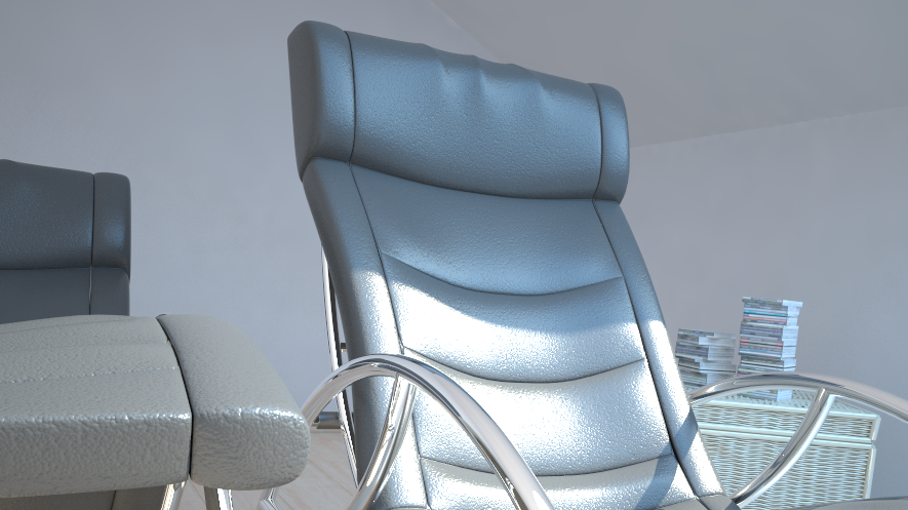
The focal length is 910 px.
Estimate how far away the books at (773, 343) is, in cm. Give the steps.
Opposite edges: (772, 299), (762, 400)
Real size ≈ 30.0 cm
Size in pixels = √((772 - 762)² + (400 - 299)²) = 101 px
Distance = focal length · real size / size in pixels = 910 · 30.0 / 101 = 270.3 cm
